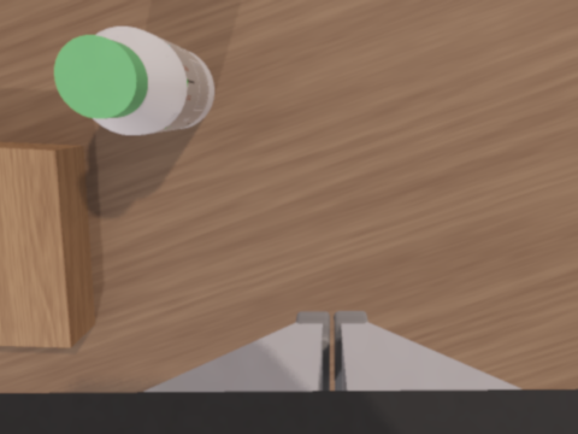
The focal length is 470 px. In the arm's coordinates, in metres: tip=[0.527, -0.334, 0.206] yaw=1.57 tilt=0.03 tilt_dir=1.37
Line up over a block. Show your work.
Block: pixel (23, 241)
Where the gripper would land: (322, 206)
Offset right in the image ≈ -0.165 m
Offset up in the image ≈ -0.011 m
Image right, in the arm's axes = (cos(yaw), sin(yaw)) = (cos(1.57), sin(1.57)) = (0.001, 1.000)
Image up, in the arm's axes = (-sin(yaw), cos(yaw)) = (-1.000, 0.001)
Move = offset right × image right + offset up × image up = -0.165 × (0.001, 1.000) + (-0.011) × (-1.000, 0.001) = (0.011, -0.165) m
New position = tip + move = (0.527, -0.334) + (0.011, -0.165) = (0.538, -0.499) m
Distance to move = √(0.011² + (-0.165)²) = 0.165 m
Lined up before moving (within 0.02 m)? 0.165 ≥ 0.02, so no
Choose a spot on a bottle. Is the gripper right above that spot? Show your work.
Bottle: pixel (134, 81)
Where the gripper would land: (322, 206)
Offset right in the image ≈ -0.071 m
Offset up in the image ≈ 0.069 m
Image right, in the arm's axes = (cos(yaw), sin(yaw)) = (cos(1.57), sin(1.57)) = (0.001, 1.000)
Image up, in the arm's axes = (-sin(yaw), cos(yaw)) = (-1.000, 0.001)
Move = offset right × image right + offset up × image up = -0.071 × (0.001, 1.000) + 0.069 × (-1.000, 0.001) = (-0.069, -0.071) m
New position = tip + move = (0.527, -0.334) + (-0.069, -0.071) = (0.458, -0.405) m
Distance to move = √((-0.069)² + (-0.071)²) = 0.099 m
Lined up (within 0.02 m)? 0.099 ≥ 0.02, so no
